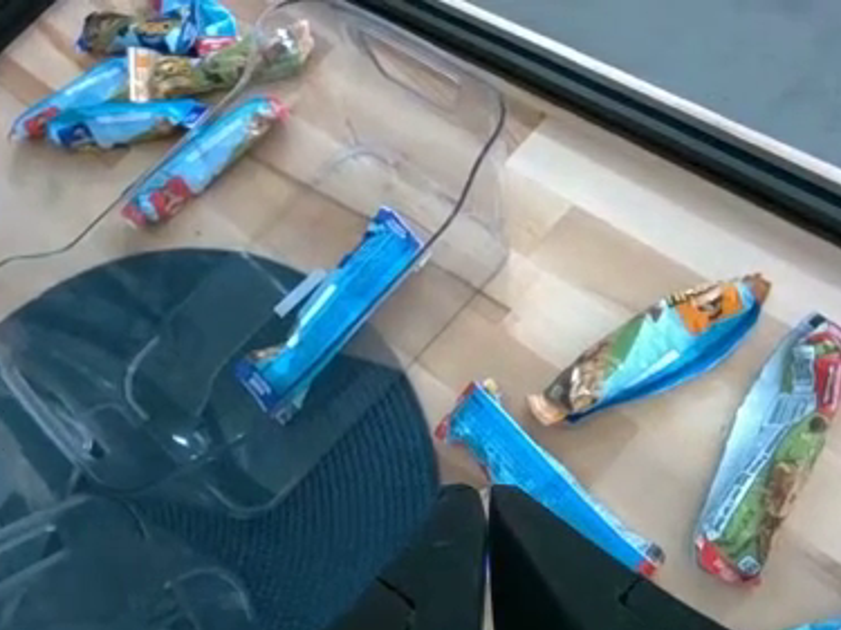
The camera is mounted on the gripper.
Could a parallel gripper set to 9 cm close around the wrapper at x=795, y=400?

yes

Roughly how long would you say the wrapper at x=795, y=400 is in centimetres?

Around 12.9 cm, longest side.

